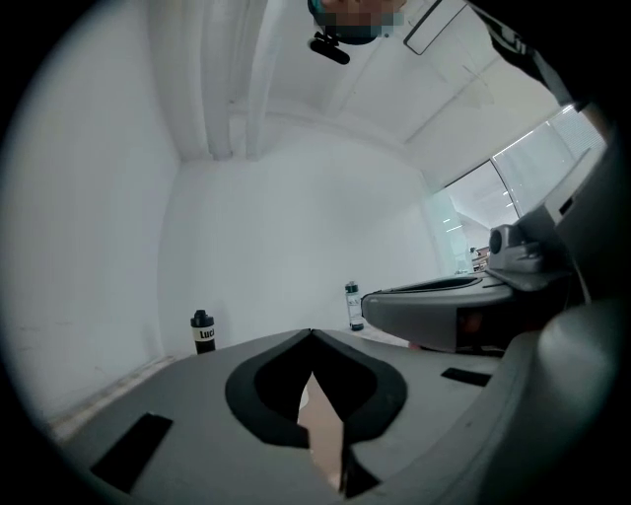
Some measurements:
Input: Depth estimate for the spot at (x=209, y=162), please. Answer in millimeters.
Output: 753 mm.
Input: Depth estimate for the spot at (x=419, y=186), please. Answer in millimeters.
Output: 1555 mm.
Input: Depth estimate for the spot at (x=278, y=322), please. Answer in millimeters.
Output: 685 mm.
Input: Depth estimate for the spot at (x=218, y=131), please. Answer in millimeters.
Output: 611 mm.
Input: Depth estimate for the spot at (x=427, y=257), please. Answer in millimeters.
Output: 1233 mm.
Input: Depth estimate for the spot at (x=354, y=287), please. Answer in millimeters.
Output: 784 mm.
